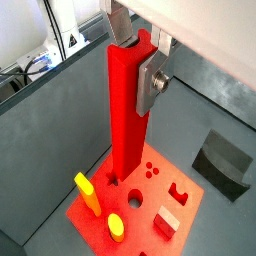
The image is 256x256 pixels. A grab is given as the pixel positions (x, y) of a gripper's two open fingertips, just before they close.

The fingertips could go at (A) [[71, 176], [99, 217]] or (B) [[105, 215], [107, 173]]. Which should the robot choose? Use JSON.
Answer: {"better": "A", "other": "misses"}

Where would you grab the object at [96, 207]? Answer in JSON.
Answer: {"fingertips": [[79, 202], [95, 182]]}

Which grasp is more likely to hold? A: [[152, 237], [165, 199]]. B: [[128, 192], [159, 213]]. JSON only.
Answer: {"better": "A", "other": "finger_hits_object"}

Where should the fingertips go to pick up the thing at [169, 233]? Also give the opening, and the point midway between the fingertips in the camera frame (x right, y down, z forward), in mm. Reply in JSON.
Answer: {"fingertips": [[149, 211], [182, 237]], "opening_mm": 73, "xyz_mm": [82, 144, 315]}

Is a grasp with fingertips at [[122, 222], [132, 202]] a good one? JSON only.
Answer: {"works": false, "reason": "finger_hits_object"}

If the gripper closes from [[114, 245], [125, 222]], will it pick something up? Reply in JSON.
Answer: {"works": true}

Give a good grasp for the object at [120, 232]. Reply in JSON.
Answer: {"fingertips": [[105, 234], [128, 225]]}

